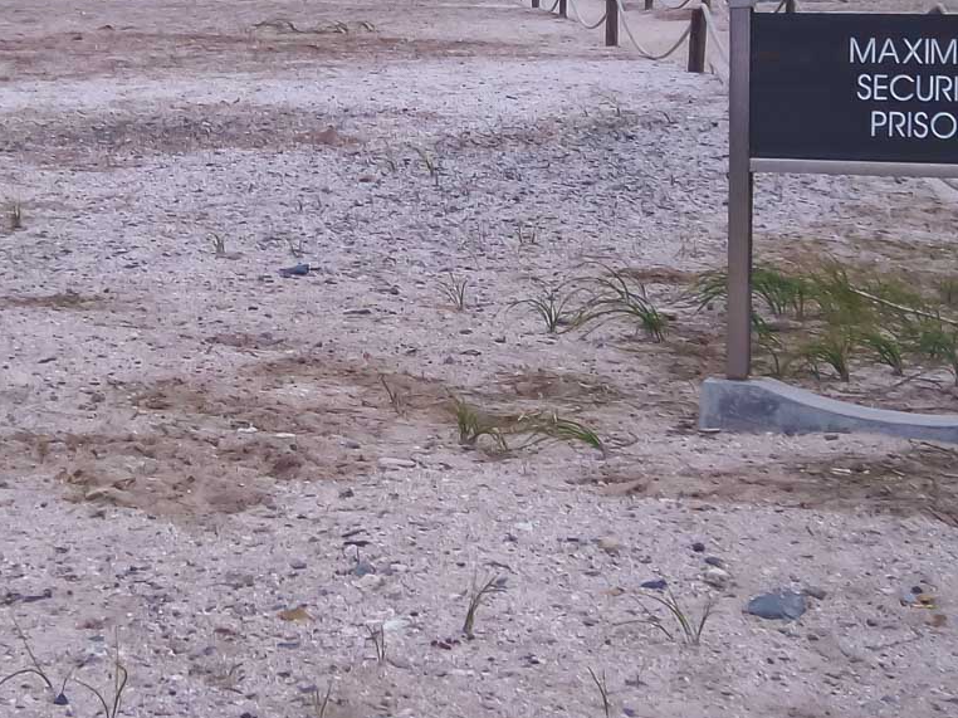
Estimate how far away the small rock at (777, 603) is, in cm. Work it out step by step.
Endpoints: (745, 603), (808, 607)
Physical size ≈ 14.1 cm
Size in pixels = √((808 - 745)² + (607 - 603)²) = 63 px
Focal length ≈ 1910 px
Distance = focal length × physical size / size in pixels = 1910 × 14.1 / 63 = 427.5 cm
